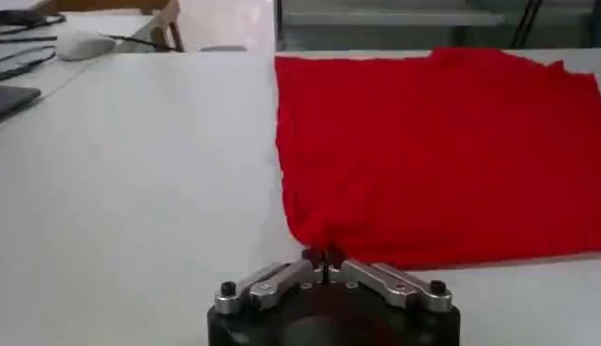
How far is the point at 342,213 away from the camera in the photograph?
253 millimetres

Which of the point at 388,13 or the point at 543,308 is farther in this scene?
the point at 388,13

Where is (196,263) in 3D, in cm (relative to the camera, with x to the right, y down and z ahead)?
(-7.4, 6.5, 22.6)

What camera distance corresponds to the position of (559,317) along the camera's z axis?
194 millimetres

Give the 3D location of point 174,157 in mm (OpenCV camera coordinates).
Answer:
(-132, -16, 333)

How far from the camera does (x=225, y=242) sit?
9.50 inches

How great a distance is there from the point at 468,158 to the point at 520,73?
0.323 meters

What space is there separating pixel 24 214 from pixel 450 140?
1.355 ft

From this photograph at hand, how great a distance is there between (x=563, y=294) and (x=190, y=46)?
2004mm

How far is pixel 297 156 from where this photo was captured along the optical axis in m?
0.326

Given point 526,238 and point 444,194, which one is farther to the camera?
point 444,194

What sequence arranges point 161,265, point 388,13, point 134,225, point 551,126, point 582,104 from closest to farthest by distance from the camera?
1. point 161,265
2. point 134,225
3. point 551,126
4. point 582,104
5. point 388,13

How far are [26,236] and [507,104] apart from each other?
548 millimetres

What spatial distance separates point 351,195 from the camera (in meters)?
0.275

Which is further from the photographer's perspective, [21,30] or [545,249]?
[21,30]

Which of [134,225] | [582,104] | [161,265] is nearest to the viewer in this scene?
[161,265]

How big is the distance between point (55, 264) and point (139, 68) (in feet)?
1.379

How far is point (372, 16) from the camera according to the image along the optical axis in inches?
49.46

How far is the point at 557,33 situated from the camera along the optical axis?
123.8 centimetres

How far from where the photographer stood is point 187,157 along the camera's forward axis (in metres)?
0.333

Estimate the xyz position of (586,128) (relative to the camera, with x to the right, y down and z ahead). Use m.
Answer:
(0.345, -0.053, 0.376)

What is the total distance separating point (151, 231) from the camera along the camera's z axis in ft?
0.816

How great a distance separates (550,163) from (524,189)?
6.4 cm
